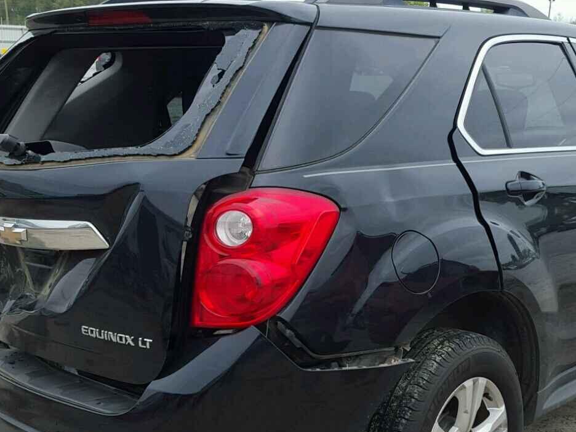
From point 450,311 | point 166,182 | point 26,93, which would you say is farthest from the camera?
point 26,93

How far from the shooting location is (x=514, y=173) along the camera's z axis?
3.24 metres

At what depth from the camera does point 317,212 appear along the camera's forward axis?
8.43 feet

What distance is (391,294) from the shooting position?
105 inches

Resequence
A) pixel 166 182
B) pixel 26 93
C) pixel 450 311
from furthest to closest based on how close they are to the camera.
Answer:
1. pixel 26 93
2. pixel 450 311
3. pixel 166 182

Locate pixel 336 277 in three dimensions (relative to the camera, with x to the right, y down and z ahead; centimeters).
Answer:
(13, 17, 257)

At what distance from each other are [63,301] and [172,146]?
571 millimetres

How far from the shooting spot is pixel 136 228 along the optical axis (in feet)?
8.62

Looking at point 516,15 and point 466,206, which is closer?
point 466,206

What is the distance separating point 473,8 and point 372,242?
5.39 feet

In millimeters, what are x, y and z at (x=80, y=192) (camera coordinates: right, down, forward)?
(-581, -65, 2730)

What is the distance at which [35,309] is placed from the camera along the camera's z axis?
2896 mm

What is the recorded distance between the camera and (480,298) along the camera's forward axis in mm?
3115

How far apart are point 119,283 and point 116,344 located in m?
0.17

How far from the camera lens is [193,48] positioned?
11.8 feet

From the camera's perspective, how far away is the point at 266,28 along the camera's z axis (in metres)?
2.81

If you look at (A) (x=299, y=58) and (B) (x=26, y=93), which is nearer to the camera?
(A) (x=299, y=58)

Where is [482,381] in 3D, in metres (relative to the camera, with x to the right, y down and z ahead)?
(0.63, 0.54, 3.00)

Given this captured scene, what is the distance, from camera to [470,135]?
3163 mm

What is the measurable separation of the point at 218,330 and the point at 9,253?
0.87 metres

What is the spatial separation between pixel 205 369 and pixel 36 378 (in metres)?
0.67

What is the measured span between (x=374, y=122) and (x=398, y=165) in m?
0.15

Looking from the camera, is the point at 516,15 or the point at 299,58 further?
the point at 516,15
